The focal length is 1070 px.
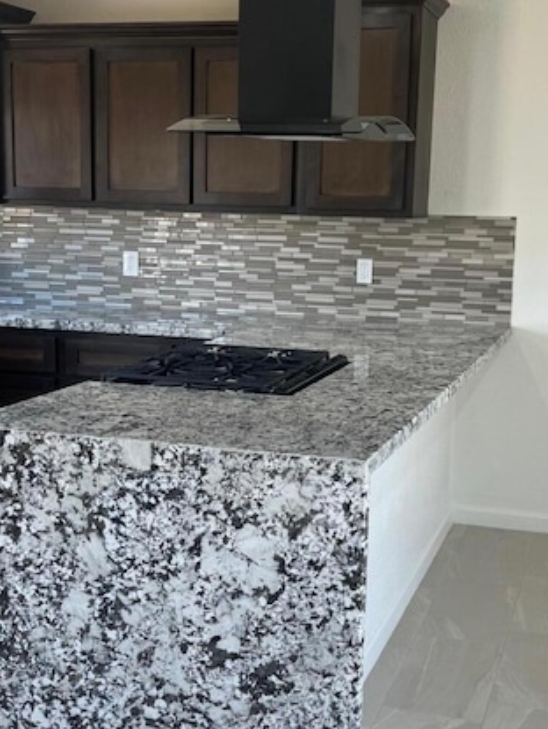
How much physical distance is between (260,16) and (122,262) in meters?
2.19

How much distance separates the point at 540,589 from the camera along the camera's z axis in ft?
13.5

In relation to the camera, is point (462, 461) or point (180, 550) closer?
point (180, 550)

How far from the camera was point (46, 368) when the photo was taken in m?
4.79

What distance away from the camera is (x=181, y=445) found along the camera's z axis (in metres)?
2.44

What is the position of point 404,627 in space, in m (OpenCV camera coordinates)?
(0.45, 0.91, 3.70)

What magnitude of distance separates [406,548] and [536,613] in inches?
20.6

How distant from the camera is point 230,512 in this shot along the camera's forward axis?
95.3 inches

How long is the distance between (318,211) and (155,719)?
2.54 meters

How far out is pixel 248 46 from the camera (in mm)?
3244

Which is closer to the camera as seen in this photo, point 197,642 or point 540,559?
point 197,642

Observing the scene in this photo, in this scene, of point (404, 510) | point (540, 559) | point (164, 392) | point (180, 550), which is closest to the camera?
point (180, 550)

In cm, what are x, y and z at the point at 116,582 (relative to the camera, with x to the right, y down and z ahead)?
(-37, 52, 253)

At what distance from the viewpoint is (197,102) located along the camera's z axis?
15.3 ft

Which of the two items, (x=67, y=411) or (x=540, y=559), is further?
(x=540, y=559)

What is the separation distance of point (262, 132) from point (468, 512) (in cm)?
231

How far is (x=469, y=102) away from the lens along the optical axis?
466 cm

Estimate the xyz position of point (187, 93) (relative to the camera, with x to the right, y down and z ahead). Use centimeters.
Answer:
(-38, -117, 465)

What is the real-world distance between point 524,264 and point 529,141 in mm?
526

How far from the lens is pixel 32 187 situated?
4939 mm

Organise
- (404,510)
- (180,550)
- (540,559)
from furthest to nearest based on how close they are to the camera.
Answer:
(540,559) > (404,510) > (180,550)

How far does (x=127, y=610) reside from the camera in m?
2.53

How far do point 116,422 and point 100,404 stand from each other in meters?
0.22
